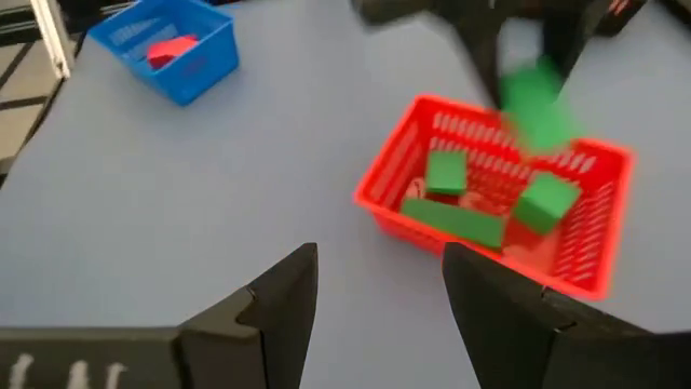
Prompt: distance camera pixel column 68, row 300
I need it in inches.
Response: 11 inches

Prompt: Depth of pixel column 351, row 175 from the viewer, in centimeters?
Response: 31 centimeters

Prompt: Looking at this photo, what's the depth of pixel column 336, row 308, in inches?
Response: 10 inches

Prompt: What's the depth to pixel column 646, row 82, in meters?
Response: 0.33 meters

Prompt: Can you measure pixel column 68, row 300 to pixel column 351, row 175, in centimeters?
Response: 25 centimeters

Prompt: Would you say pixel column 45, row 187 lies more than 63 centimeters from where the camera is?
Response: no

